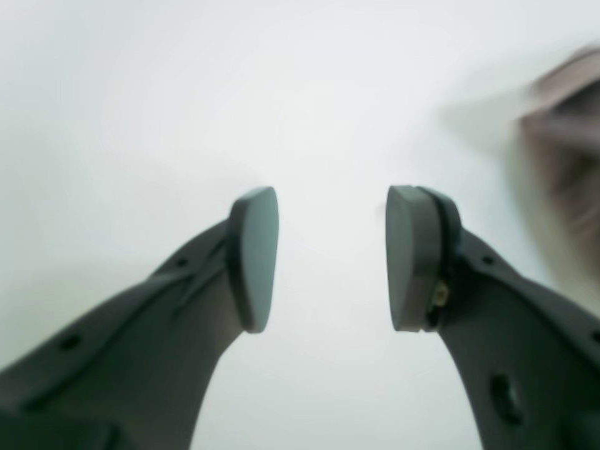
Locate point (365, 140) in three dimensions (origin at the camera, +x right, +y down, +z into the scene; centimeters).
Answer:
(4.2, -5.4, 21.6)

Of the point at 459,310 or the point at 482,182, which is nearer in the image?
the point at 459,310

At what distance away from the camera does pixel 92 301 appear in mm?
244

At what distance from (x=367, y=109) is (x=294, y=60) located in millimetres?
58

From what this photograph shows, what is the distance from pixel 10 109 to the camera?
263 millimetres

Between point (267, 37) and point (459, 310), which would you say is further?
point (267, 37)

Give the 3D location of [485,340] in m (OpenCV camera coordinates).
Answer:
(0.042, 0.026, 0.073)

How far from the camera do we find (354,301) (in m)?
0.21

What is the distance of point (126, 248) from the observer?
24.1cm

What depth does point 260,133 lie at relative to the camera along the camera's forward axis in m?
0.23

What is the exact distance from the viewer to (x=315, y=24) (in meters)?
0.22

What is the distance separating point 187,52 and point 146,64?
0.03 metres

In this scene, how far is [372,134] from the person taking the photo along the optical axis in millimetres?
215

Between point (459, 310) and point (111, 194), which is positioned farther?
point (111, 194)

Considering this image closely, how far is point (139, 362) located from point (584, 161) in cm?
23.4

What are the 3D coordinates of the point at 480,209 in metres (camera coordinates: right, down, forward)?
(0.113, -0.010, 0.201)

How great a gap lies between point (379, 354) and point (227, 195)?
14.1cm

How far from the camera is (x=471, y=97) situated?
202mm

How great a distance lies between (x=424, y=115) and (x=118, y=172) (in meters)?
0.21

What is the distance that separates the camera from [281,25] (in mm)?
228

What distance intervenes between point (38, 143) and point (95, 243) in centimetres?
8.3
